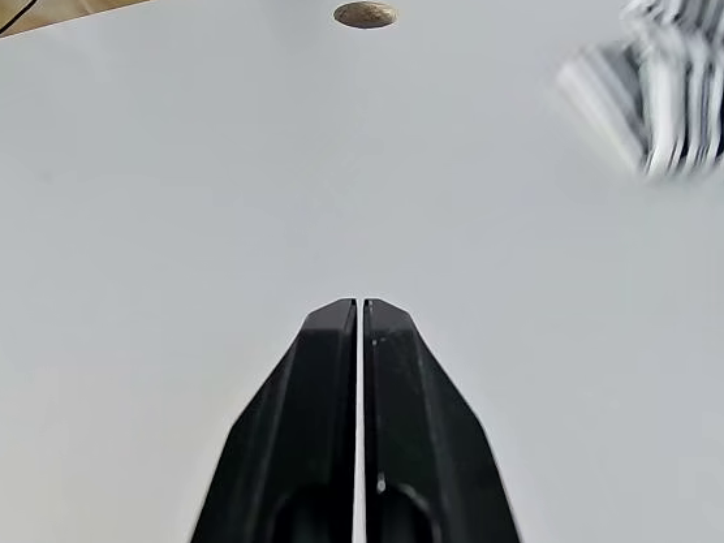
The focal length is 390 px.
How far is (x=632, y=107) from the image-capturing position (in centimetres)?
22.6

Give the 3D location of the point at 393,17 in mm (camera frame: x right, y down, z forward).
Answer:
(25, -192, 310)

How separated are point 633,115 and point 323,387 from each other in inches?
9.74

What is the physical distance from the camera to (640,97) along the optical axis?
0.757ft

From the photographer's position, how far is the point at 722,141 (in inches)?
8.06

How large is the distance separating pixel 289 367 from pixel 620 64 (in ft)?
0.971

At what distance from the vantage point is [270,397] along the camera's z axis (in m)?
0.063

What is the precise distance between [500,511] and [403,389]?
21mm

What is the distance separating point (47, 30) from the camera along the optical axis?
0.293 metres

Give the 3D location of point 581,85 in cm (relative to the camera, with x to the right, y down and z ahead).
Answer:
(13.3, -11.3, 24.3)

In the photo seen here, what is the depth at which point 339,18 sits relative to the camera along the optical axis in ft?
1.009

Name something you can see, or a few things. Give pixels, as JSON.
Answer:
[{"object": "T-shirt", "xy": [707, 86]}]

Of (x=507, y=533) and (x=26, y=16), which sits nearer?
(x=507, y=533)

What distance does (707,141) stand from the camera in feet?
0.670

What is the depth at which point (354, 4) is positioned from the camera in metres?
0.321

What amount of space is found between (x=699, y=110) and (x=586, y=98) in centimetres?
5.7
